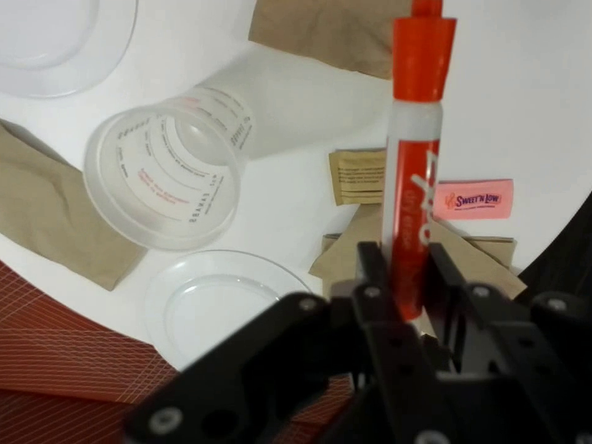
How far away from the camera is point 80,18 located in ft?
1.08

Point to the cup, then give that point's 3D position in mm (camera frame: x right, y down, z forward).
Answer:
(165, 179), at (-96, -31, 339)

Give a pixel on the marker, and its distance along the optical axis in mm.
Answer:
(415, 179), 141 mm

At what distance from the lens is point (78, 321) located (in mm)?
897

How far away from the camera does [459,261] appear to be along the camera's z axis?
1.288 feet

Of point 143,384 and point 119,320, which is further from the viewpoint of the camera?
point 143,384

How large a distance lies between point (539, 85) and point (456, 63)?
0.06 meters

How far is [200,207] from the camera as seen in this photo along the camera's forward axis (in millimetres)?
331

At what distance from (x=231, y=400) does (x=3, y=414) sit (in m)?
1.14

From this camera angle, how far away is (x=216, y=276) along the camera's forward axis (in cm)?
44.4

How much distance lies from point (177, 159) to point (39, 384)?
2.926 feet

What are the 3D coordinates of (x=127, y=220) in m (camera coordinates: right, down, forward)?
(-0.108, -0.001, 0.298)

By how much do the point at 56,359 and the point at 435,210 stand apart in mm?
895

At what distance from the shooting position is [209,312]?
47.2cm

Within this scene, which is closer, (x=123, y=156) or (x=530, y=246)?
(x=123, y=156)

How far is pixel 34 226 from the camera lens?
1.428ft

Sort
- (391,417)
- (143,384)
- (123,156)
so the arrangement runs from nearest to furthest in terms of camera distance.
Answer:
(391,417)
(123,156)
(143,384)

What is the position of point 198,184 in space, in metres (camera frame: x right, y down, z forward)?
(-0.075, -0.029, 0.354)

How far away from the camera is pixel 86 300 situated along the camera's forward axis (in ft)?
1.60
